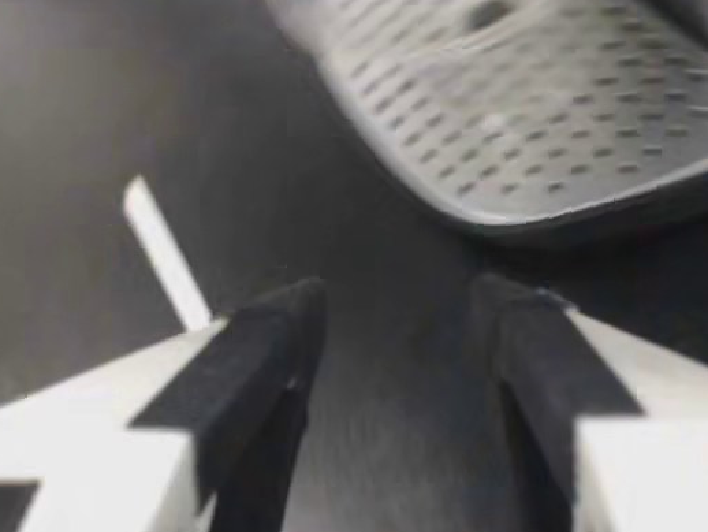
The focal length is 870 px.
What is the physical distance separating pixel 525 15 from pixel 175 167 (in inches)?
6.30

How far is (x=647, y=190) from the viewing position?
250mm

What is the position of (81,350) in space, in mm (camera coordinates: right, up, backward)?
(-110, -34, -352)

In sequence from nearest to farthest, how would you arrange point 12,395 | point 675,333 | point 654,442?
point 654,442, point 675,333, point 12,395

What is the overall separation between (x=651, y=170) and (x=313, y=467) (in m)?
0.144

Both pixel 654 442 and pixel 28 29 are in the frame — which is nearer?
pixel 654 442

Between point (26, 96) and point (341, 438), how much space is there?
0.243m

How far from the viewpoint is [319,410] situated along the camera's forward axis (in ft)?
0.985

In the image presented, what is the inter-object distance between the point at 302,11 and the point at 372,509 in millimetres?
199

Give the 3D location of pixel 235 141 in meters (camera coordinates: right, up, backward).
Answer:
(-0.048, 0.051, -0.359)

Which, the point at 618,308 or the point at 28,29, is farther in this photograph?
the point at 28,29

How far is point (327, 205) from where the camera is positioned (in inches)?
12.97

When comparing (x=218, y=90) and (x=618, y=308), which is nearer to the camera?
(x=618, y=308)

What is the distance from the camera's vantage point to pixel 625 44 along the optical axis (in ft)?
0.867

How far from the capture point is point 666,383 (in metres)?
0.075

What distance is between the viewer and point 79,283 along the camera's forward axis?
365mm

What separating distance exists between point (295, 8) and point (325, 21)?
0.167 ft

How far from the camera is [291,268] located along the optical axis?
0.327 meters

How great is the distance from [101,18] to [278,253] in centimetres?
16.8

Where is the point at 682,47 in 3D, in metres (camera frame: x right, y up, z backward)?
(0.096, 0.064, -0.254)

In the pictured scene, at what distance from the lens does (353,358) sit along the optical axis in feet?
0.991

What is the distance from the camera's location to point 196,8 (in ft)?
1.294

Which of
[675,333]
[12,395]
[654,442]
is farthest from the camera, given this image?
[12,395]
